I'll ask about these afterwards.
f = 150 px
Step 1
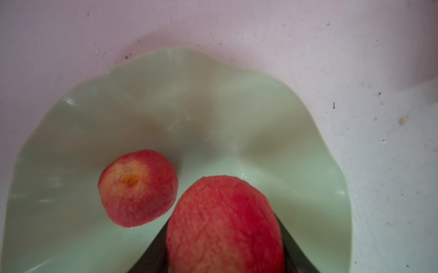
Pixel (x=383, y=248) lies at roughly 16.0 centimetres from the camera.
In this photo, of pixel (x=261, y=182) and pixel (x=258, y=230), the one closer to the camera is pixel (x=258, y=230).
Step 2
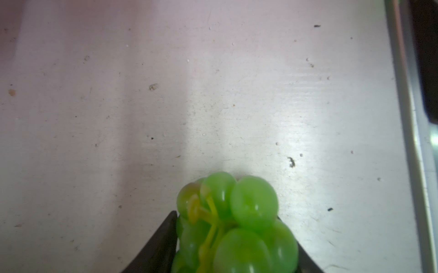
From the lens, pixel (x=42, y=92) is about 13.3 centimetres away.
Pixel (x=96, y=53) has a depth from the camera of 13.3 centimetres.
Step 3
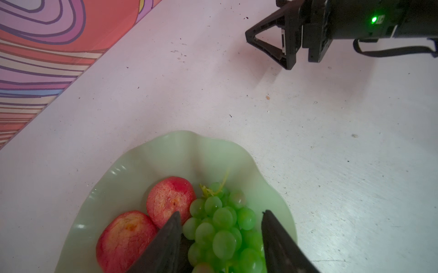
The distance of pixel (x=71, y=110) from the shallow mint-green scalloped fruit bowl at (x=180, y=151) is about 28.1 centimetres.
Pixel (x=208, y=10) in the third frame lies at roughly 39.7 centimetres from the camera.
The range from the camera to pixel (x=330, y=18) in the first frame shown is 16.4 centimetres.
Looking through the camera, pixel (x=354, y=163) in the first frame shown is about 15.8 centimetres away.
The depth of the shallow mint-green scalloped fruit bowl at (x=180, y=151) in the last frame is 19.6 centimetres.
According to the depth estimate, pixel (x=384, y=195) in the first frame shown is 15.8 centimetres from the camera.
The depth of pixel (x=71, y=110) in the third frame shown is 30.8 centimetres.
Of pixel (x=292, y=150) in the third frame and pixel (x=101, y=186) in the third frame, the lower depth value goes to pixel (x=101, y=186) in the third frame.
